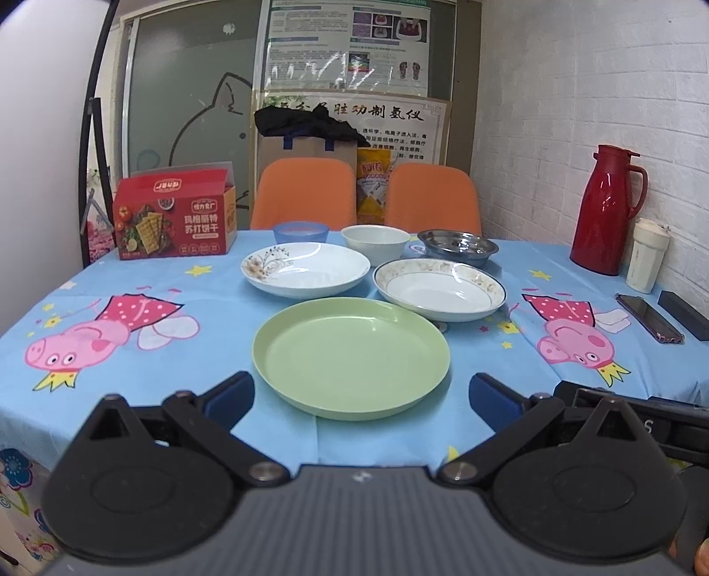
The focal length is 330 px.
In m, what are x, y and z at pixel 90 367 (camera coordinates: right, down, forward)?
(-0.276, 0.073, 0.238)

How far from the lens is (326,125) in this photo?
4.111 feet

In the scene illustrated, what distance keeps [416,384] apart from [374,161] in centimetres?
135.4

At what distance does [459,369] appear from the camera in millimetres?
302

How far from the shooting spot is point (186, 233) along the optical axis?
1.687 ft

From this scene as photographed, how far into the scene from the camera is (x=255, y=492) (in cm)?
5.1

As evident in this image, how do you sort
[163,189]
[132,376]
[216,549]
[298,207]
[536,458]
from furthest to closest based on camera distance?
[298,207], [163,189], [132,376], [536,458], [216,549]

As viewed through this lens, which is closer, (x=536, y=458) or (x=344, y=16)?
(x=536, y=458)

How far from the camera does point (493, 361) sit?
31.4cm

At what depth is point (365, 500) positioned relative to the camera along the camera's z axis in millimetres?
52

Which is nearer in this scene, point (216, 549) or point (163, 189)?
point (216, 549)

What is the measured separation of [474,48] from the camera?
1.26 meters

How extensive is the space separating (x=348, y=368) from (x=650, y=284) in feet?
2.17

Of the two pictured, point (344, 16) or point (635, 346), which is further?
point (344, 16)

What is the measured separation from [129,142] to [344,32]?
1266 millimetres

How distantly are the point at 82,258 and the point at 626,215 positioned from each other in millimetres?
1332

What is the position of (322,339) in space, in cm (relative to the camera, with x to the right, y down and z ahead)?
(-4.4, 4.5, 33.3)

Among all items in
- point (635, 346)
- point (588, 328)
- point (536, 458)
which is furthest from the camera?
point (588, 328)

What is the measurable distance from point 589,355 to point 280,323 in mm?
357

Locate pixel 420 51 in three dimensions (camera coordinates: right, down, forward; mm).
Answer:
(260, -1174, 1264)

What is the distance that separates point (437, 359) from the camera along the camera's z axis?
0.978ft

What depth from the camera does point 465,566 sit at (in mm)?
36

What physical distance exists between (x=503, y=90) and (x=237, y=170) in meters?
1.30
